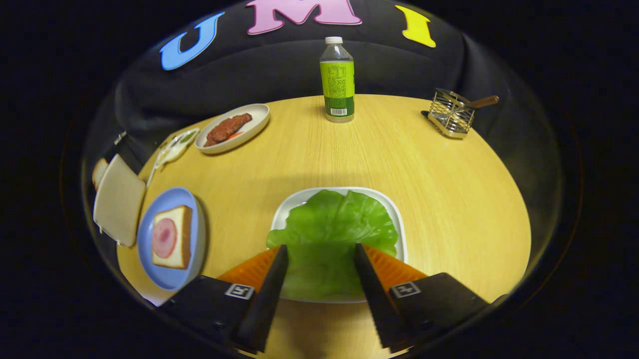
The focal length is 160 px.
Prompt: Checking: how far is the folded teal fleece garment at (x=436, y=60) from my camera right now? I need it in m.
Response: This image doesn't seem to have a folded teal fleece garment in it.

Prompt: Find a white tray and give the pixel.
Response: (x=399, y=219)

